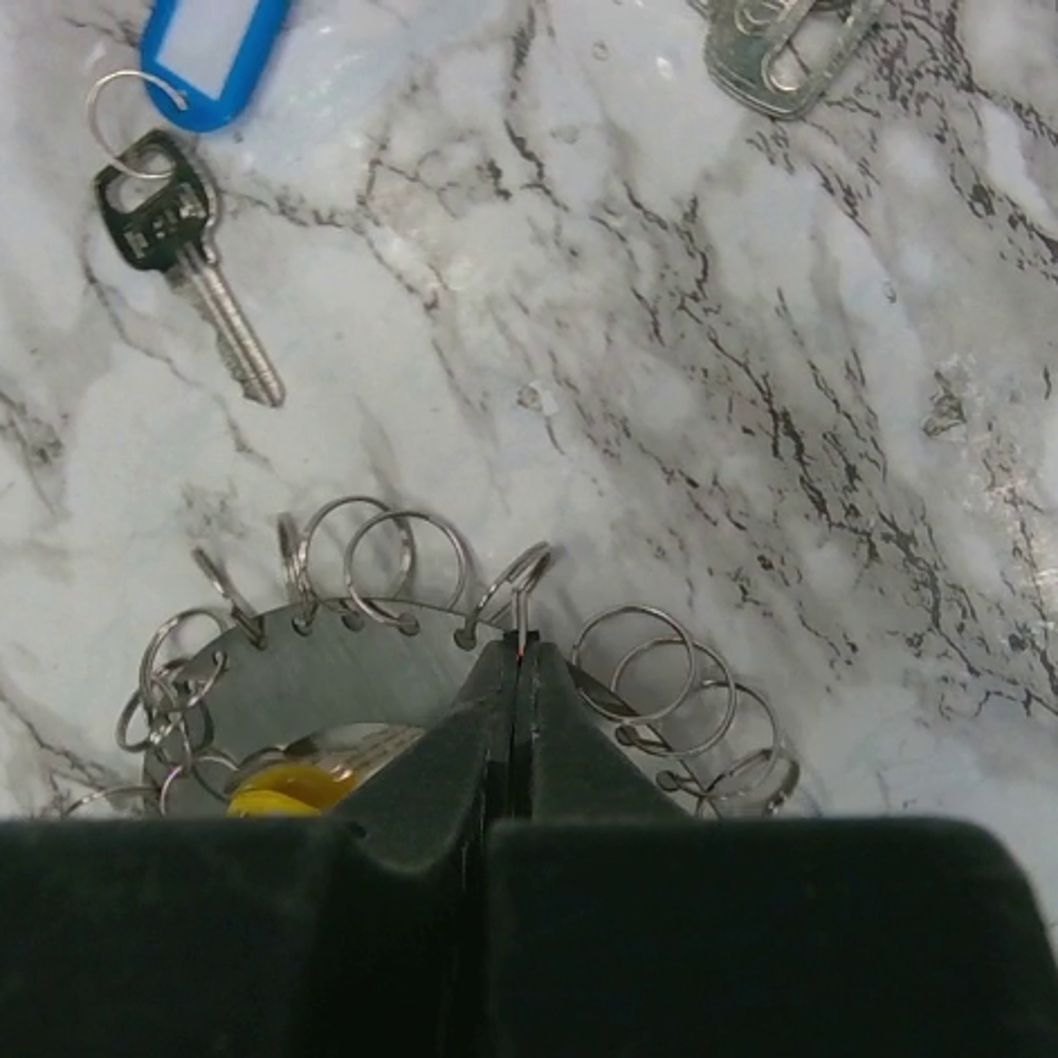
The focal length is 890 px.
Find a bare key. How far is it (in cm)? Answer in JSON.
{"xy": [162, 236], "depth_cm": 16.5}
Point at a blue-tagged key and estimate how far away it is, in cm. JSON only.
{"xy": [207, 46], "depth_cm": 15.0}
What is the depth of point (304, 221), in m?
0.159
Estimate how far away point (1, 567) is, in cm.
19.9
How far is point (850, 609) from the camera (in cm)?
15.6
